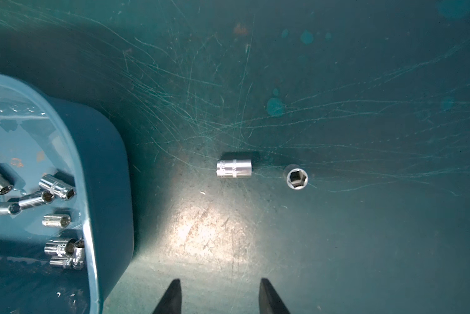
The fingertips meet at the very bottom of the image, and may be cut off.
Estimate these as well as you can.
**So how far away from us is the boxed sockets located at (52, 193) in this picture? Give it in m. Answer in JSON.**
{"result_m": 0.188}

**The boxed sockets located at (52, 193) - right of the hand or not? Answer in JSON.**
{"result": false}

